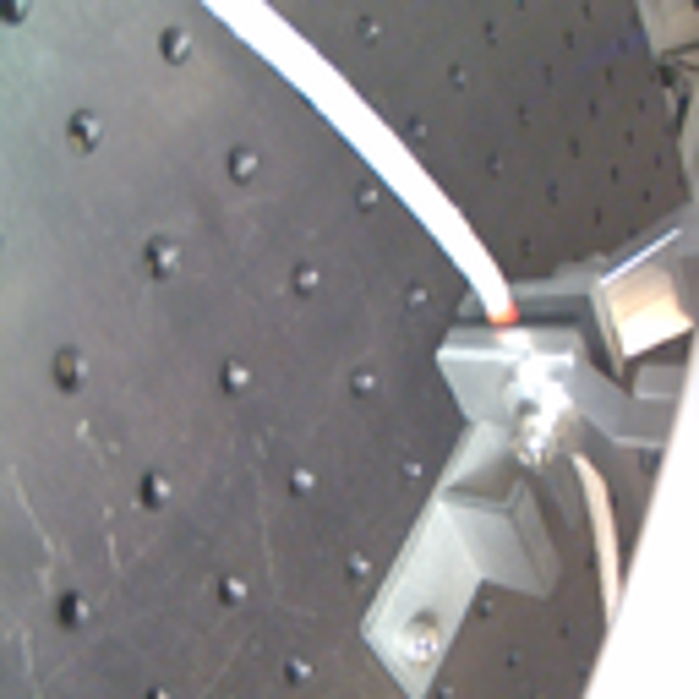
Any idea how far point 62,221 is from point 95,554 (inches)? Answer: Somewhere around 1.9 inches.
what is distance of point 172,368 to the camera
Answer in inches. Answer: Close to 4.3 inches.
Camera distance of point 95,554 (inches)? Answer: About 3.9 inches from the camera.
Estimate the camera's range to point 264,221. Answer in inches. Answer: 4.8 inches or so.
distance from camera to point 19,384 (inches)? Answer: The depth is 3.6 inches.
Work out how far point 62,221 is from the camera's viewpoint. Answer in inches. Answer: Somewhere near 3.8 inches.
